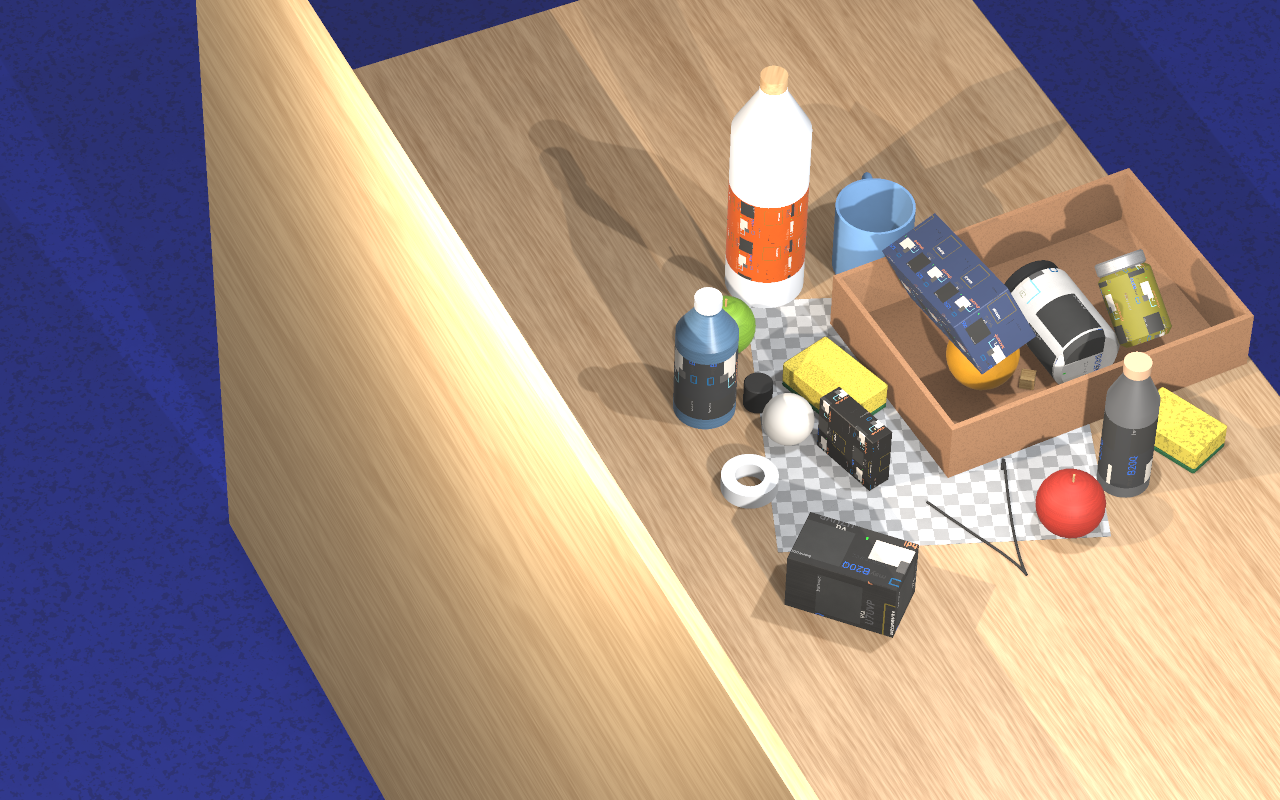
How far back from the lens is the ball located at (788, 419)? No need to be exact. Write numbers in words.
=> Five hundred thirty-one centimetres
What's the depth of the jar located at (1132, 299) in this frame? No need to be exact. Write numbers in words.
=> Five hundred thirty-five centimetres
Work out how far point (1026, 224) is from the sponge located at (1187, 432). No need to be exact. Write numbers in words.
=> Thirty-four centimetres
